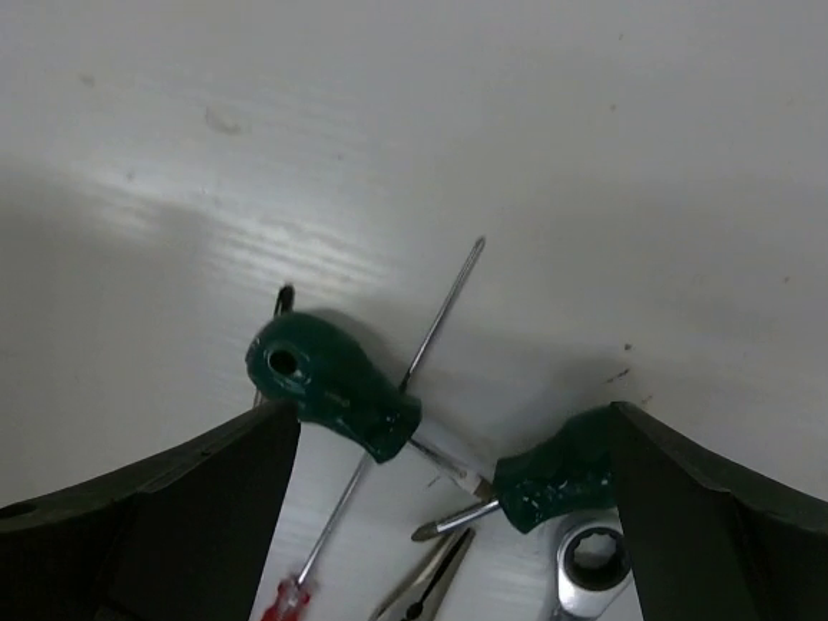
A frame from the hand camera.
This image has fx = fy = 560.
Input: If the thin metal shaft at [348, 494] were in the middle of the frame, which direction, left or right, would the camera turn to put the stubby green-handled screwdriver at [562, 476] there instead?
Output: right
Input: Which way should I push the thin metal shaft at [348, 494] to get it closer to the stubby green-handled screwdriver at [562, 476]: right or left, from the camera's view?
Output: right
